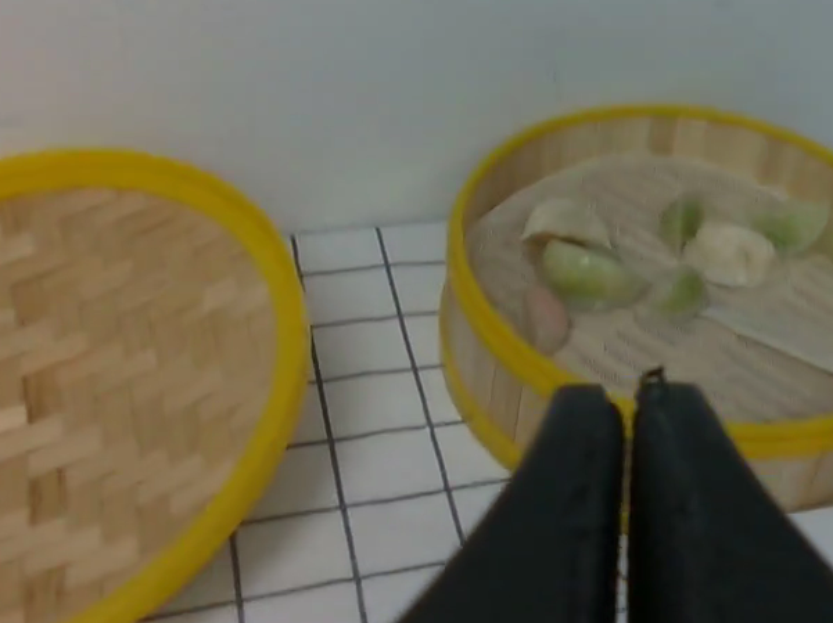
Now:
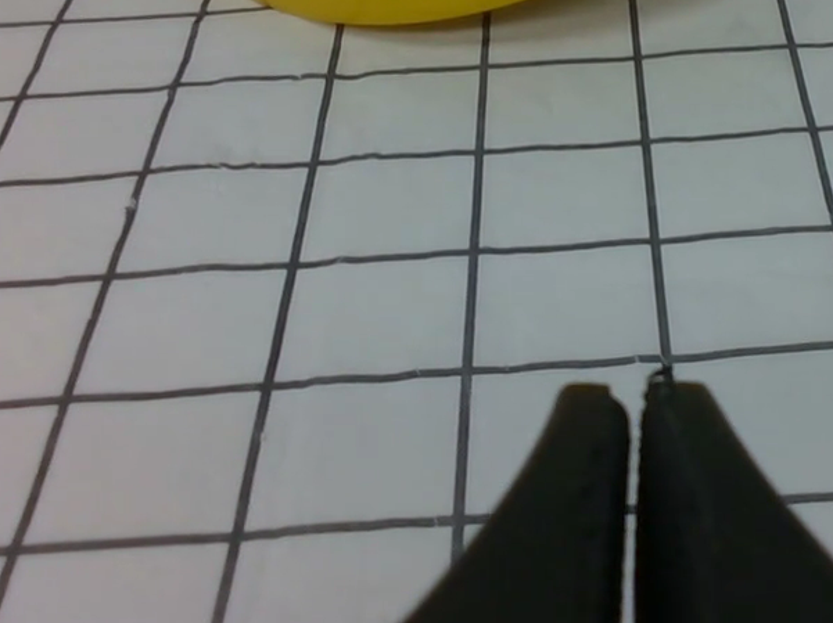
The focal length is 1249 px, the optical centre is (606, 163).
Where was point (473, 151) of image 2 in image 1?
out of view
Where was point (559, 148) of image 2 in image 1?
out of view
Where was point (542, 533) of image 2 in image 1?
on the gripper
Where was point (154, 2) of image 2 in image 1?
out of view
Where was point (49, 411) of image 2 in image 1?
out of view
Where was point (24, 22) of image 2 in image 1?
out of view
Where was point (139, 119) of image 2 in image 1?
out of view
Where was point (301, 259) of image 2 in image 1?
out of view
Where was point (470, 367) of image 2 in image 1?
out of view
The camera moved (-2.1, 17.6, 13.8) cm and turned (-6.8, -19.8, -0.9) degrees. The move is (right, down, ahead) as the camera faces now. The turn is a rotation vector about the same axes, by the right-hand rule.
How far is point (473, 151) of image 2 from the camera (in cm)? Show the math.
Same point in image 1: out of view, so can't triangulate
Depth by eye ≈ 35.5 cm
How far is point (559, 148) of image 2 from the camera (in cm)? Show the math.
Same point in image 1: out of view, so can't triangulate
Depth by eye ≈ 35.4 cm
